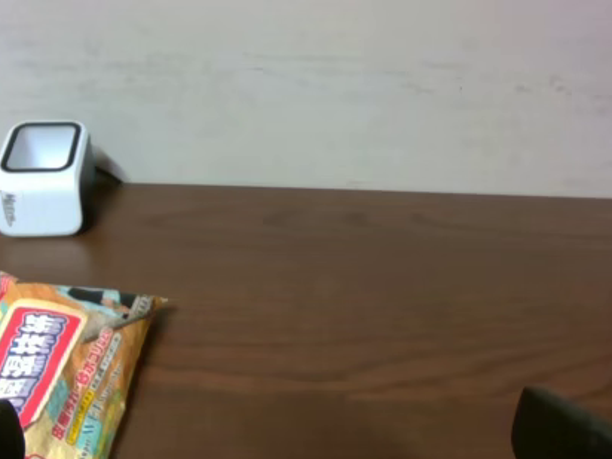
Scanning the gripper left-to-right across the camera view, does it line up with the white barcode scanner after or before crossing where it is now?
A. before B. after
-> A.
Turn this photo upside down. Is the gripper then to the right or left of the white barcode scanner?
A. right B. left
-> B.
